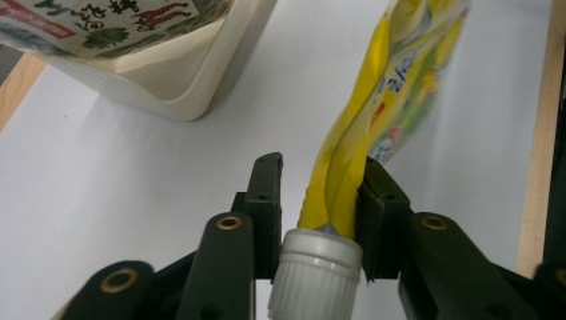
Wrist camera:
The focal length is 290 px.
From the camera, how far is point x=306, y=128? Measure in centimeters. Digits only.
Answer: 26.8
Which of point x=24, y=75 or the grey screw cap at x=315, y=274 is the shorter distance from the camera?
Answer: grey screw cap at x=315, y=274
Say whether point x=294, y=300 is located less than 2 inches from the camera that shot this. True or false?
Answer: false
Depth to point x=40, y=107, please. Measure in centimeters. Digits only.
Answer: 31.3
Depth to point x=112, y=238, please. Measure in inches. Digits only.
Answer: 10.2
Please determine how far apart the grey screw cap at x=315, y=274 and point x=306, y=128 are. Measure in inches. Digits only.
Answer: 8.1
